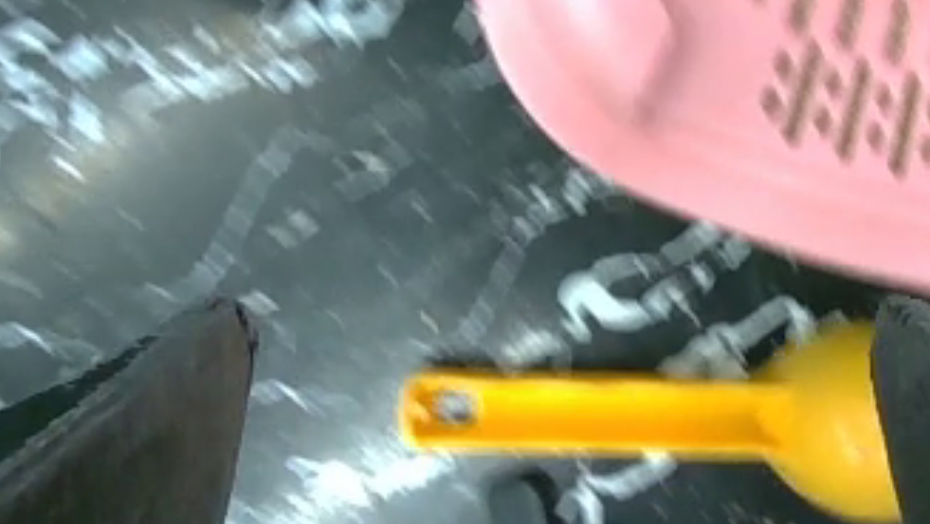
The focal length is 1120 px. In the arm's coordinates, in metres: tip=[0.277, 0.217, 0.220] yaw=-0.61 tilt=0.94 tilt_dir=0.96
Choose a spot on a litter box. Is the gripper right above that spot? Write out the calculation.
Litter box: at (920, 132)
Spot straight below the gripper: (583, 293)
Gap right in the image ≈ 0.082 m
Gap up in the image ≈ 0.040 m
Image right, in the arm's axes = (cos(yaw), sin(yaw)) = (cos(-0.61), sin(-0.61)) = (0.820, -0.573)
Image up, in the arm's axes = (-sin(yaw), cos(yaw)) = (0.573, 0.820)
Move = gap right * image right + gap up * image up = 0.082 * (0.820, -0.573) + 0.040 * (0.573, 0.820) = (0.090, -0.014) m
Target = tip + move = (0.277, 0.217) + (0.090, -0.014) = (0.367, 0.203) m
Length of the move = sqrt(0.090^2 + (-0.014)^2) = 0.091 m
Lined up (within 0.02 m)? 0.091 >= 0.02, so no
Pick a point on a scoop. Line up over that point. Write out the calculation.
Scoop: at (800, 417)
Spot straight below the gripper: (583, 293)
Gap right in the image ≈ 0.063 m
Gap up in the image ≈ -0.036 m
Image right, in the arm's axes = (cos(yaw), sin(yaw)) = (cos(-0.61), sin(-0.61)) = (0.820, -0.573)
Image up, in the arm's axes = (-sin(yaw), cos(yaw)) = (0.573, 0.820)
Move = gap right * image right + gap up * image up = 0.063 * (0.820, -0.573) + (-0.036) * (0.573, 0.820) = (0.031, -0.066) m
Target = tip + move = (0.277, 0.217) + (0.031, -0.066) = (0.308, 0.151) m
Length of the move = sqrt(0.031^2 + (-0.066)^2) = 0.073 m
Lined up before moving (within 0.02 m)? 0.073 >= 0.02, so no
